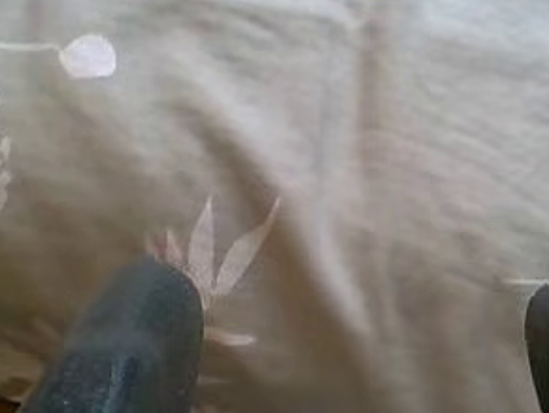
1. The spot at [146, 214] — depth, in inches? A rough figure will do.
About 12 inches
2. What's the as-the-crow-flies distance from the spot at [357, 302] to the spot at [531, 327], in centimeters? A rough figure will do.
About 20 centimeters
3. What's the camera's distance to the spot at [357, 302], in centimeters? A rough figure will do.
About 30 centimeters
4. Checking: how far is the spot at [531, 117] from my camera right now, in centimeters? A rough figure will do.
About 32 centimeters
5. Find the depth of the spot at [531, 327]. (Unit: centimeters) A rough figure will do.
About 10 centimeters
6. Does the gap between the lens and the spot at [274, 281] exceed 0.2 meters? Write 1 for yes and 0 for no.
1
